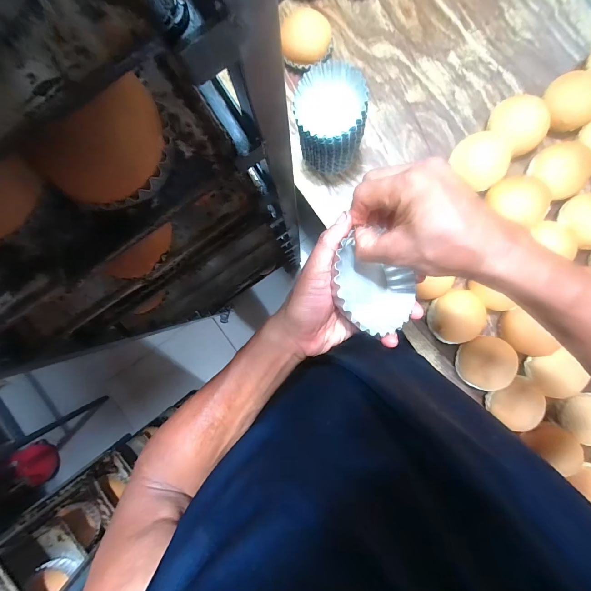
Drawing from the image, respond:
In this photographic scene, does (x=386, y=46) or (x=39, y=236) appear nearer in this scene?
(x=39, y=236)

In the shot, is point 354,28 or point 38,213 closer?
point 38,213

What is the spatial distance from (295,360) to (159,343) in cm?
133.2

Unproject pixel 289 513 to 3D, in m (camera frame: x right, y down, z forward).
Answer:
(-0.004, 0.153, 0.209)

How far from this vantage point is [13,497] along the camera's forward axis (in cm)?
110.5

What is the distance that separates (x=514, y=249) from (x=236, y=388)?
26.4cm

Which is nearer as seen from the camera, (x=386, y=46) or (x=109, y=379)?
(x=386, y=46)

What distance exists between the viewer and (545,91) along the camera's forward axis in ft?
1.673

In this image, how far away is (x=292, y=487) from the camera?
0.757 ft

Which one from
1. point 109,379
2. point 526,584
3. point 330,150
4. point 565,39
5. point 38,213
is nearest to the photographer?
point 526,584

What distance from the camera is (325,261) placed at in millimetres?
261

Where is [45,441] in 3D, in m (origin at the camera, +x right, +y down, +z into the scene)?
(-1.043, 0.609, 1.248)

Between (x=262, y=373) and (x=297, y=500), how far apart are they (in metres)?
0.111

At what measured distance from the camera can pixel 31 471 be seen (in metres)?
1.187

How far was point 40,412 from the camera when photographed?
51.80 inches

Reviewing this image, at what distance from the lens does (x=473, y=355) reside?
20.46 inches

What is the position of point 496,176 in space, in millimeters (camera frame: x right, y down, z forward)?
(336, -199, 500)

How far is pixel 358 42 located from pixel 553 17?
0.338 metres

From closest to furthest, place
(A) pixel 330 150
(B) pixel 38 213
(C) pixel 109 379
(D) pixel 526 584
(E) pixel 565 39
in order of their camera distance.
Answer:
(D) pixel 526 584 → (B) pixel 38 213 → (A) pixel 330 150 → (E) pixel 565 39 → (C) pixel 109 379

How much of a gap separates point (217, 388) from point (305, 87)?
410mm

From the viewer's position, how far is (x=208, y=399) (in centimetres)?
30.3

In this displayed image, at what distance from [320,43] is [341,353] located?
0.535 m

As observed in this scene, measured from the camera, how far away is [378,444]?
0.800 ft
